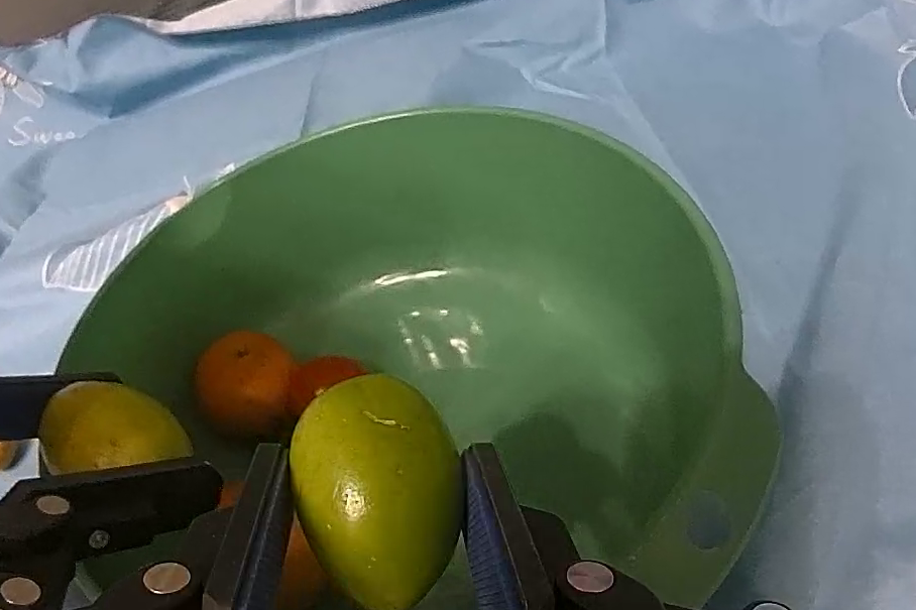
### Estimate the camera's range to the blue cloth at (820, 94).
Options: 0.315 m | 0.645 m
0.315 m

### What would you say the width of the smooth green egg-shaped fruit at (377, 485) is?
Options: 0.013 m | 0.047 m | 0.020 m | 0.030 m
0.030 m

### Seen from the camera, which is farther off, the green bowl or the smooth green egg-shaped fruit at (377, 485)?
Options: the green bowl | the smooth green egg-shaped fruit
the green bowl

